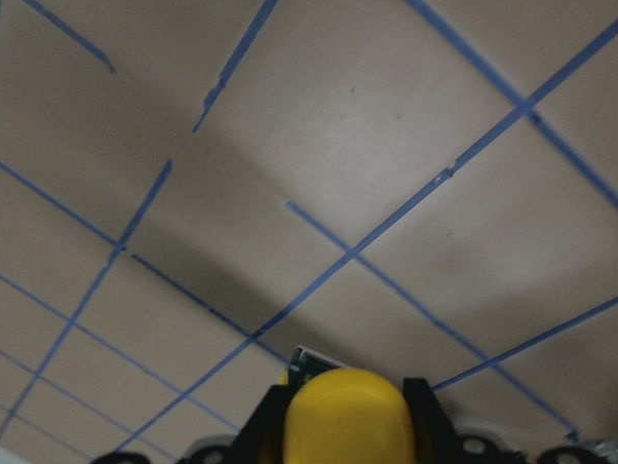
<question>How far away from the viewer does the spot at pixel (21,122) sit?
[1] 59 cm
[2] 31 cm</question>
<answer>1</answer>
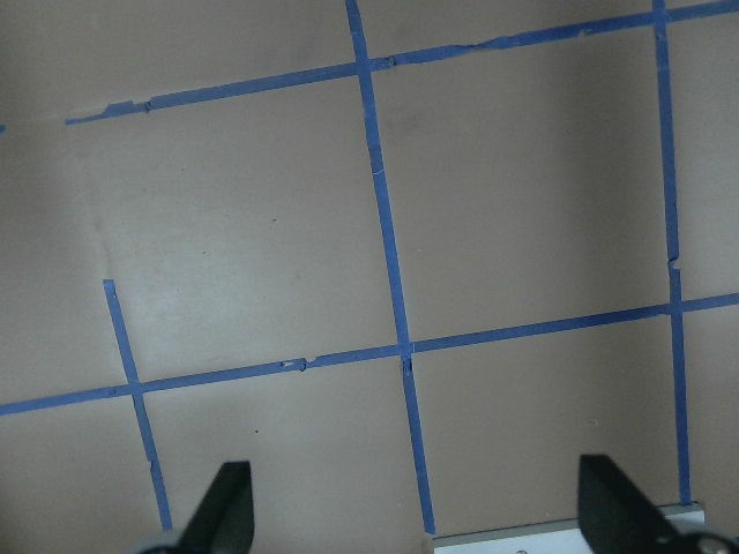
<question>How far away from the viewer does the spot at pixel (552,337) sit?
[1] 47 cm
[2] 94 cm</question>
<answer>1</answer>
